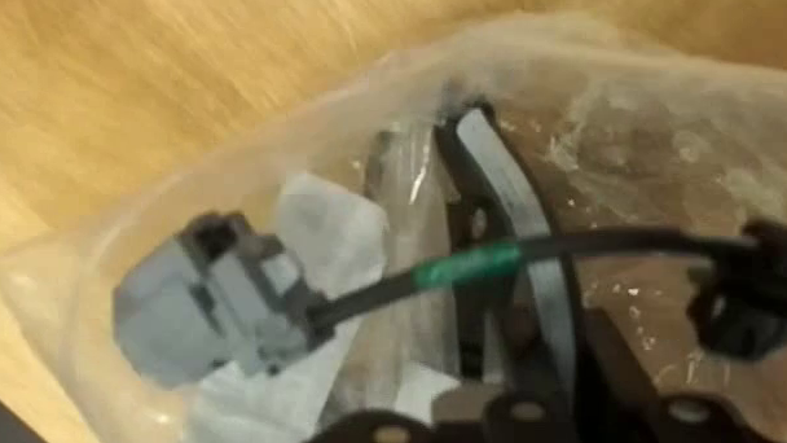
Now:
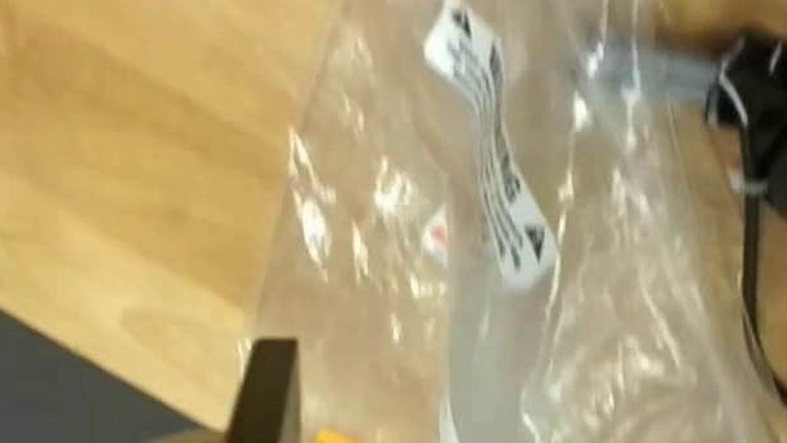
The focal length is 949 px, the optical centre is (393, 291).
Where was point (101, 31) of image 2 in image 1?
out of view
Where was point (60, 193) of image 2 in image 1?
[0, 153]
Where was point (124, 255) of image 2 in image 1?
[61, 257]
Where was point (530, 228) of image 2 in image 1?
moved
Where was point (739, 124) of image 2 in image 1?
moved
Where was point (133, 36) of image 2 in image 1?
out of view
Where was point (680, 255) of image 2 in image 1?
out of view
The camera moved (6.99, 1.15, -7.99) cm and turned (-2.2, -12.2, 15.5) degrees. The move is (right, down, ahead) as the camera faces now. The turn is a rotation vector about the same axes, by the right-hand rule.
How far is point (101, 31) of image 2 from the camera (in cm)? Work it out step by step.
Match in image 1: out of view, so can't triangulate
Depth ≈ 33.7 cm
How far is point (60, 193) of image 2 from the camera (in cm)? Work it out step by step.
Match in image 1: (0, 153)
Lens distortion: small
Corrected for the turn = (0, 153) rotated by (2.2, 12.2, -15.5) degrees = (192, 204)
Parallax in x = 192 - 60 = 132 px
Pixels from centre = 192 - 393 = -201 px
Depth = (focal length × move right - pixels from centre × move ahead) / parallax = (949 × 6.99 - (-201) × (-7.99)) / 132 = (6633.51 - 1605.99) / 132 = 5027.52 / 132 = 38.1 cm
